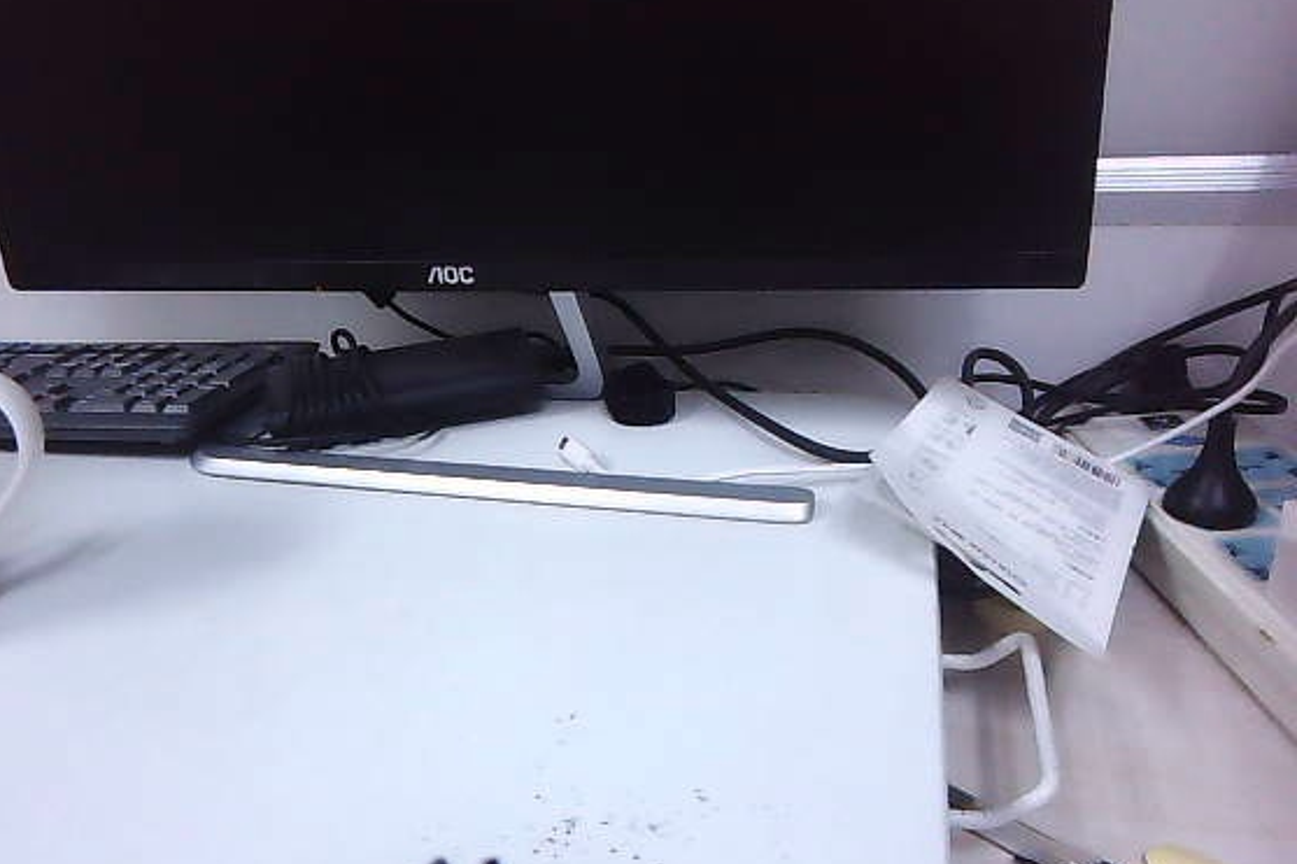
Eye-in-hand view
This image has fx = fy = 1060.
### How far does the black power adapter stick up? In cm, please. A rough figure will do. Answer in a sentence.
It stands 4 cm high.

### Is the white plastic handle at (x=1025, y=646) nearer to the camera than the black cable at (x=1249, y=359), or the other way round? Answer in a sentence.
It's the white plastic handle.

